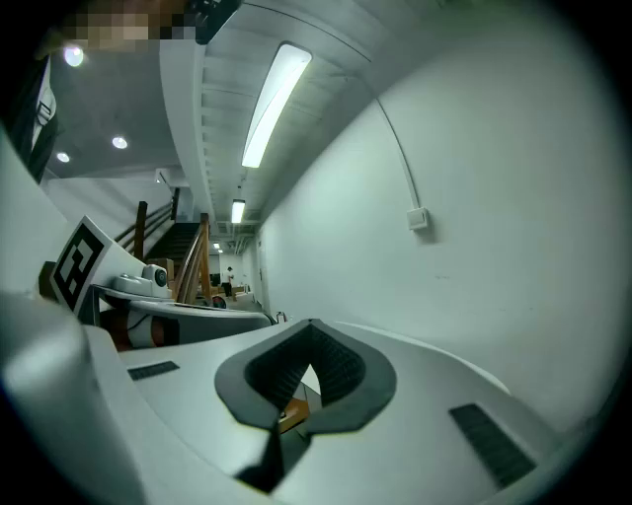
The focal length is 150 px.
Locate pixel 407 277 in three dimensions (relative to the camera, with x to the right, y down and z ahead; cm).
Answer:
(46.7, 14.1, 66.8)

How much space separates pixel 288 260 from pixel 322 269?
80.4 centimetres

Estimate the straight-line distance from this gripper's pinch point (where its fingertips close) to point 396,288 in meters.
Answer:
0.775

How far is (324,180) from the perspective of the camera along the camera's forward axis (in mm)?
1228

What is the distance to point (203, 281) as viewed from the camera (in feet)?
8.167

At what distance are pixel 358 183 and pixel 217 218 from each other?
3725 millimetres

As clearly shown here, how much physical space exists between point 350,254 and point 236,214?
8.164 feet

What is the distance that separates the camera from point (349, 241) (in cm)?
102.3

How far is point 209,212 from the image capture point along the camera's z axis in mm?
2708

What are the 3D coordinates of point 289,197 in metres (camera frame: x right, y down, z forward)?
(-0.312, -0.683, 1.909)

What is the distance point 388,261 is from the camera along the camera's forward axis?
762mm

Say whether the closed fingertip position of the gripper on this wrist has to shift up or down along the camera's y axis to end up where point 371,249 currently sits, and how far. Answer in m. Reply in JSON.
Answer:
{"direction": "up", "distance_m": 0.055}

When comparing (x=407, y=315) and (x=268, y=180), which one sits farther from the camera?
(x=268, y=180)

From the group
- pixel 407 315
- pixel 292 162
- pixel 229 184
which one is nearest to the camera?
pixel 407 315

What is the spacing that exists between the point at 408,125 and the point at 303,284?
1627mm

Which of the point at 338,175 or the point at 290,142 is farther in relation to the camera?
the point at 290,142

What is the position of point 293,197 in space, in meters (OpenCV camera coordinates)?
(-0.243, -0.640, 1.791)

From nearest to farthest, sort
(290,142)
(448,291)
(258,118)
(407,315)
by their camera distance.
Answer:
(448,291) → (407,315) → (258,118) → (290,142)

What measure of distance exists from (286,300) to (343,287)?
1.344 m

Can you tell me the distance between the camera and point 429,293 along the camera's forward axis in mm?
572

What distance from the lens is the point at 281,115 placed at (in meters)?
1.142

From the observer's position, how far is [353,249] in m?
0.991

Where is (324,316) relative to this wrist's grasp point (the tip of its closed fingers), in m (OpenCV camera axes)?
(0.109, 0.571, 1.219)

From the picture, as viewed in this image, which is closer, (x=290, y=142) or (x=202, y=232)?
(x=290, y=142)

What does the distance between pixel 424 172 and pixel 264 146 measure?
4.117ft

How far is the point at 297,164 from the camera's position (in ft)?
5.478

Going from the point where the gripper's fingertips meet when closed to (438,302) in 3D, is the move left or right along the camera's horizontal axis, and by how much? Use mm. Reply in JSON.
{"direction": "right", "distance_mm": 563}
